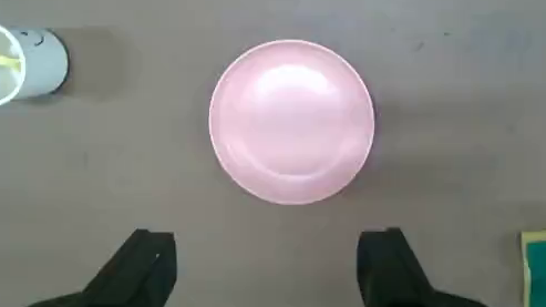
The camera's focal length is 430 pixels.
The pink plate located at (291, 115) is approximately 199 millimeters in width.
